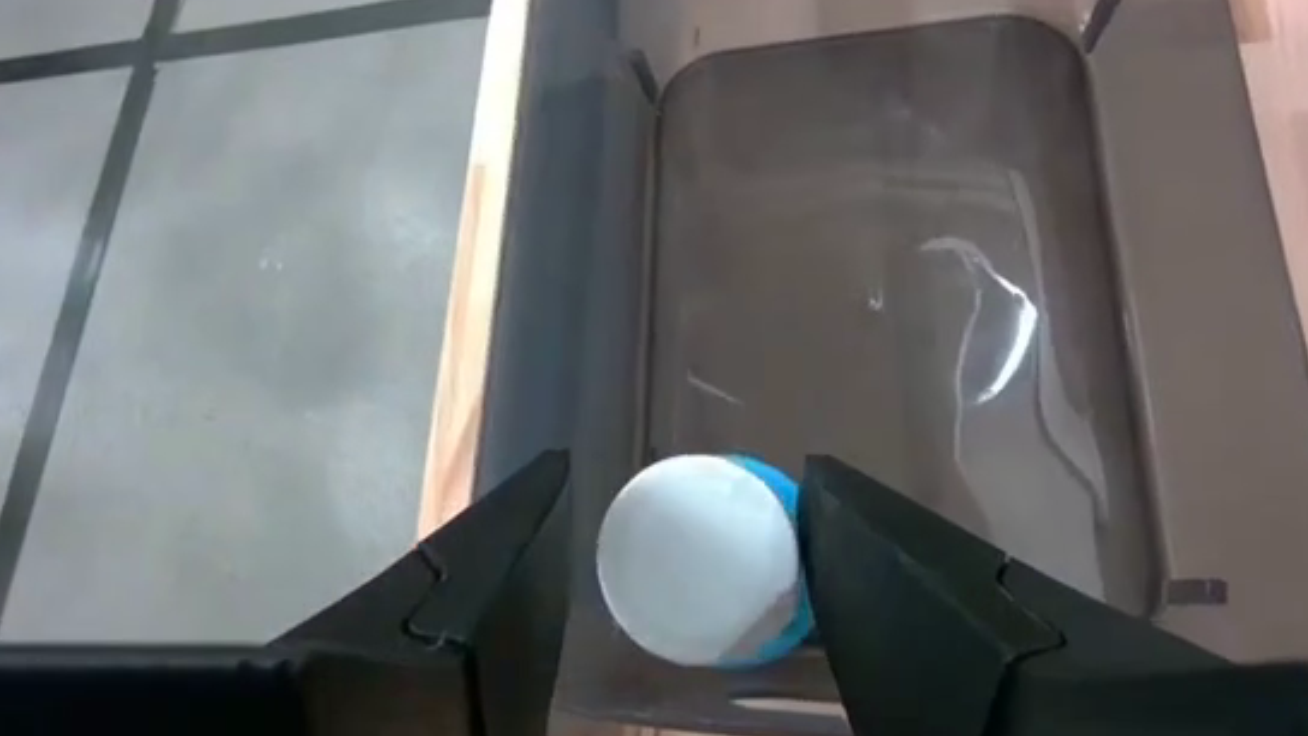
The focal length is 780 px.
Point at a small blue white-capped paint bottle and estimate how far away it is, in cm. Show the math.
Pixel: (710, 564)
Endpoints: (705, 455), (705, 667)
Apparent size = 667 - 455 = 212 px
Actual size ≈ 2.8 cm
Depth = focal length * actual size / apparent size = 780 * 2.8 / 212 = 10.3 cm
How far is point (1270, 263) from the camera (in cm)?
18.7
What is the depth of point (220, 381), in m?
1.328
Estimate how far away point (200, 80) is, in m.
1.585
